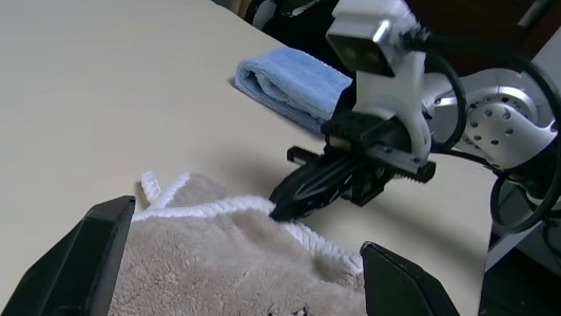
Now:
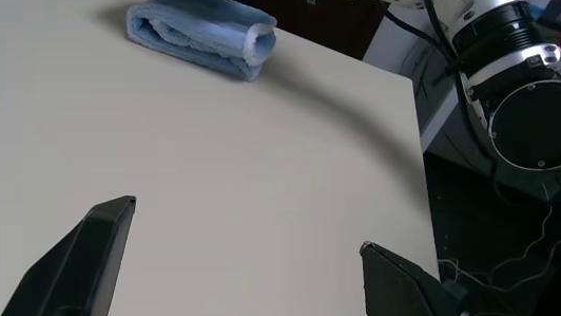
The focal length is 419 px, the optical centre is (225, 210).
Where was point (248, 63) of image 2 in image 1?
hidden
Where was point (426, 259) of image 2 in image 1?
out of view
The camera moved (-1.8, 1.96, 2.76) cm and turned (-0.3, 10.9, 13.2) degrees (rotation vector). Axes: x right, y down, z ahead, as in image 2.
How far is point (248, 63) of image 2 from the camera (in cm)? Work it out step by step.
Same point in image 1: hidden, so can't triangulate
Depth ≈ 46.1 cm
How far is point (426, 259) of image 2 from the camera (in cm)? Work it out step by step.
Same point in image 1: out of view, so can't triangulate
Depth ≈ 32.6 cm
